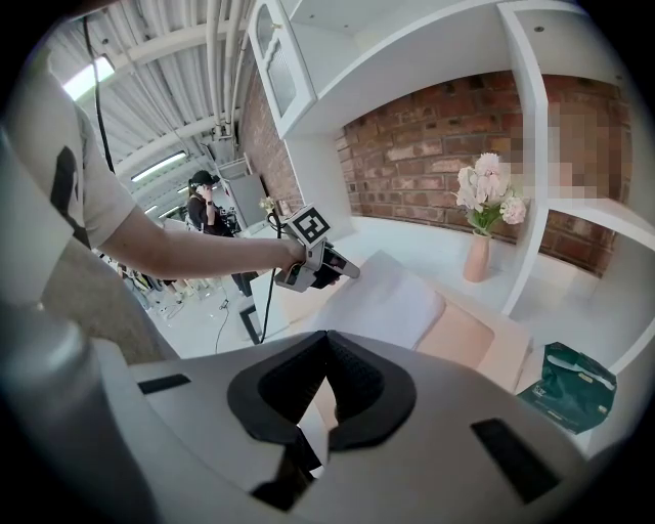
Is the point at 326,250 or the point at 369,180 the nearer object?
the point at 326,250

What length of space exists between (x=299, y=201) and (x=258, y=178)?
1.255 m

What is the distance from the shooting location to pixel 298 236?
268mm

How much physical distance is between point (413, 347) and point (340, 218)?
64.1 cm

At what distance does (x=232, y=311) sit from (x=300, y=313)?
1912 millimetres

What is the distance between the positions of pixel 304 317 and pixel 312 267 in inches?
6.91

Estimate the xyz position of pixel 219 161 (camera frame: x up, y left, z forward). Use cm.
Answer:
(244.0, 272.0, 299.6)

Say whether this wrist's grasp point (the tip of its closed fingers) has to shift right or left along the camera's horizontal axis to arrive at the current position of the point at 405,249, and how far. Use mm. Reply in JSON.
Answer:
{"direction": "right", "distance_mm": 289}

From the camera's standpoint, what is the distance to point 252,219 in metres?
2.263

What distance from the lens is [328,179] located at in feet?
2.175

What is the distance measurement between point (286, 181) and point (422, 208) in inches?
56.17

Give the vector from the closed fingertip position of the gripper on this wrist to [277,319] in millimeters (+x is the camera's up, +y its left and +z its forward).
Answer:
(-115, 135, 296)

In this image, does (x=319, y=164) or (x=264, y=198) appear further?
(x=264, y=198)

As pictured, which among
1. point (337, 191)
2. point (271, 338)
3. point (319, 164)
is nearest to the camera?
point (271, 338)

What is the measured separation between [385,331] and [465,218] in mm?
449

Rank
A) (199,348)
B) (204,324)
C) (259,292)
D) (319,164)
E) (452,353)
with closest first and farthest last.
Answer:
(452,353), (259,292), (319,164), (199,348), (204,324)

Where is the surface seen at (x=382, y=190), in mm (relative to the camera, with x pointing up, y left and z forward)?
(307, -238, 642)

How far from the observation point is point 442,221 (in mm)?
478

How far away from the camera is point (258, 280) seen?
24.41 inches

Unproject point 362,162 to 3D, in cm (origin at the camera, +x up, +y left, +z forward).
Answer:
(45.1, -15.7, 64.3)

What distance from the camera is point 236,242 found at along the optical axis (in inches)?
9.55

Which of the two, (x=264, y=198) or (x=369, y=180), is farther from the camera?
(x=264, y=198)

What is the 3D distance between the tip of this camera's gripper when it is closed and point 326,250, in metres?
0.203

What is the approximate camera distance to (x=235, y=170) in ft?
8.241

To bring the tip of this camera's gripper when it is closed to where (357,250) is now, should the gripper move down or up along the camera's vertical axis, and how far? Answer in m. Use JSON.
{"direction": "up", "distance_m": 0.090}

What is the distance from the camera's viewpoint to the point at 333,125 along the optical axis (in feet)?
1.658

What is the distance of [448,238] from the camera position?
16.41 inches
